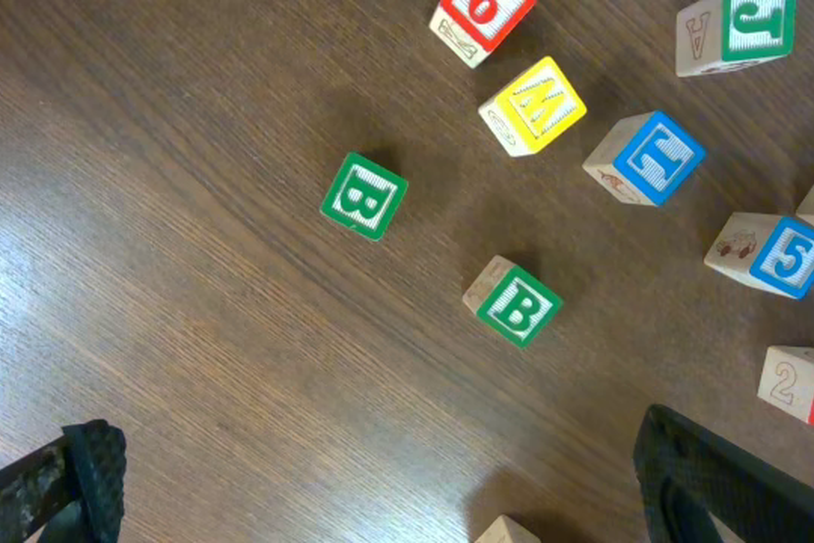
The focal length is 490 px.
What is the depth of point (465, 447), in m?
0.27
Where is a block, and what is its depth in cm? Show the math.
Position in the image: (647, 156)
Edges: (612, 130), (676, 188)
Apparent size = sqrt((676 - 612)^2 + (188 - 130)^2) = 86 px
Actual size: about 3.9 cm
Distance from the camera = focal length * actual size / apparent size = 490 * 3.9 / 86 = 22.2 cm
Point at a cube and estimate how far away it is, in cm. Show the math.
Position in the image: (772, 254)
Edges: (753, 287), (787, 218)
Apparent size = sqrt((787 - 753)^2 + (287 - 218)^2) = 77 px
Actual size: about 3.4 cm
Distance from the camera = focal length * actual size / apparent size = 490 * 3.4 / 77 = 21.6 cm
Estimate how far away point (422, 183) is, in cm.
24.6
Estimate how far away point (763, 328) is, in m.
0.26
